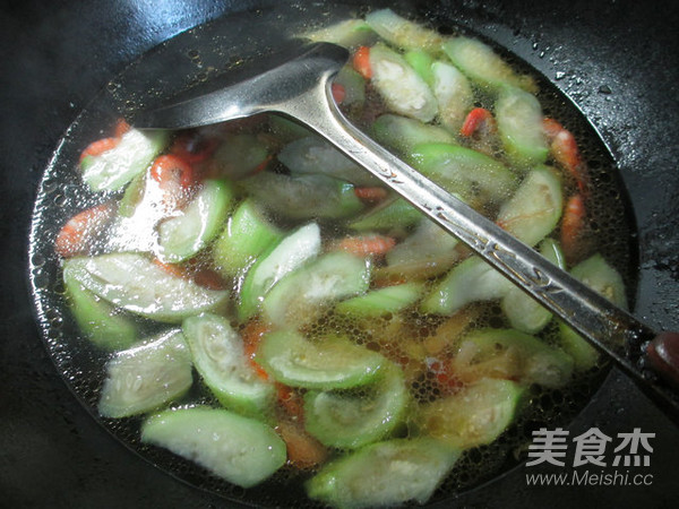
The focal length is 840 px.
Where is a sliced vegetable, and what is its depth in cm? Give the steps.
Location: (143, 286)
Edge pixels: (66, 265), (222, 304)
Size in the image = √((222 − 66)² + (304 − 265)²) = 161 px
Physical size ≈ 6.6 cm
Distance = focal length × physical size ÷ size in the image = 840 × 6.6 ÷ 161 = 34.4 cm
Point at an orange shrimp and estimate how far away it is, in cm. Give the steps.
Location: (566, 151)
Edge pixels: (547, 118), (585, 191)
Size in the image = √((585 − 547)² + (191 − 118)²) = 82 px
Physical size ≈ 3.8 cm
Distance = focal length × physical size ÷ size in the image = 840 × 3.8 ÷ 82 = 38.9 cm
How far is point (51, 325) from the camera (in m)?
0.351
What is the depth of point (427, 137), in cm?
38.2
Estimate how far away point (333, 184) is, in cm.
36.9
